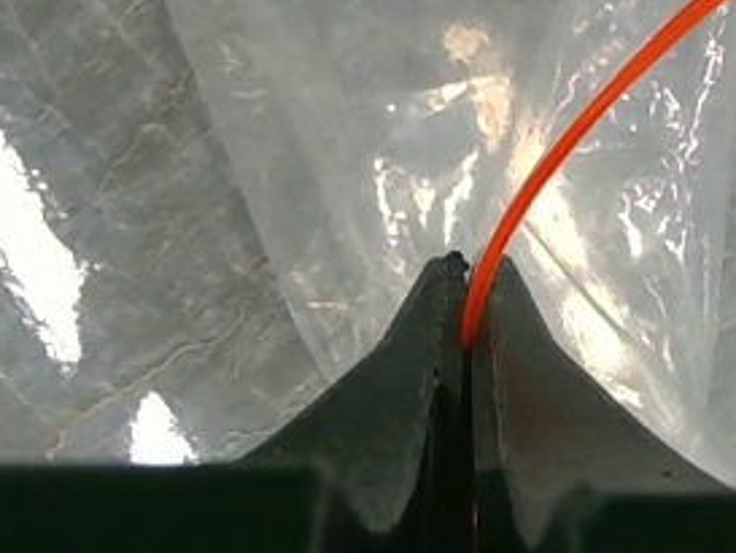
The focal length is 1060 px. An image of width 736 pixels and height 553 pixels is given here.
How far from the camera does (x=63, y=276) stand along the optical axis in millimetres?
294

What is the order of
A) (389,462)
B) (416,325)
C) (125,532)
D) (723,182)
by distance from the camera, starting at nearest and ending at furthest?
(125,532), (389,462), (416,325), (723,182)

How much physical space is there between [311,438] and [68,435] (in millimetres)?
234

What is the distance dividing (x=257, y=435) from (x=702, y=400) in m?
0.14

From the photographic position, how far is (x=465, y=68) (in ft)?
0.98

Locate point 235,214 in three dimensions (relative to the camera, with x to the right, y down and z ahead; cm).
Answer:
(-3.6, -1.8, 29.8)

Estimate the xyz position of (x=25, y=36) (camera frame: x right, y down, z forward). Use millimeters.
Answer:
(-87, -62, 274)

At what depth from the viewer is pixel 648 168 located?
0.32 meters

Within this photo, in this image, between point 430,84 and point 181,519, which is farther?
point 430,84

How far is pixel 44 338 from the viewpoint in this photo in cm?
29.8

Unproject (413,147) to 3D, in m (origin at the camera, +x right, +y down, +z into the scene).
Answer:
(0.013, -0.037, 0.301)

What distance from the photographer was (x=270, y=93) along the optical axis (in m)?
0.29

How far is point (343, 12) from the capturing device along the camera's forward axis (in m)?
0.29

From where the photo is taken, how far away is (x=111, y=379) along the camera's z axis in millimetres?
305

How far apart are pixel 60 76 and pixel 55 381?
83mm

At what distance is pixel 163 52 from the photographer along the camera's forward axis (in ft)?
0.92

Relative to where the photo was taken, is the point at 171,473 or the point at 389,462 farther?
the point at 389,462

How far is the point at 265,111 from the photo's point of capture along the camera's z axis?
11.44 inches

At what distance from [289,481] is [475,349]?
0.08m

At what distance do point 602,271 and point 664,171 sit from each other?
3.7cm

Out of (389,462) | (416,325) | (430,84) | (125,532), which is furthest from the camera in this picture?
(430,84)

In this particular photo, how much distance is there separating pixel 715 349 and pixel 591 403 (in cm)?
26.3

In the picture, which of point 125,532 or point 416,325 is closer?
point 125,532
